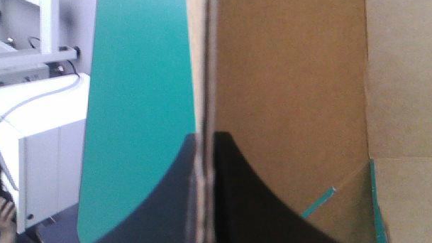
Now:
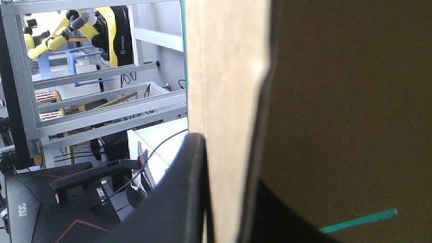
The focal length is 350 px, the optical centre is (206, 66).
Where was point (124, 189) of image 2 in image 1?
out of view
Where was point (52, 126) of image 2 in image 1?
out of view
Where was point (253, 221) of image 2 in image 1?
on the gripper
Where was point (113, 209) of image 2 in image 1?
out of view
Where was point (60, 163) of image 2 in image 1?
out of view
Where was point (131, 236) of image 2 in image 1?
on the gripper
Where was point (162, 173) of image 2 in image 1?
[13, 144]
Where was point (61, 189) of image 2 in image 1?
out of view
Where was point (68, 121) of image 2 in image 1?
out of view
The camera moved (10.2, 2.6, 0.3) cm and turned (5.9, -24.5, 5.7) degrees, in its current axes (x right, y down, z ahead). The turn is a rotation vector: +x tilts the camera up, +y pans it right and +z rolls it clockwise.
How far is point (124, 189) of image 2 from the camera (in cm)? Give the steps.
Match in image 1: out of view, so can't triangulate
Estimated depth ≈ 180.9 cm
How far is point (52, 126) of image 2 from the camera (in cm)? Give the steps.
Match in image 1: out of view, so can't triangulate
Estimated depth ≈ 170.4 cm
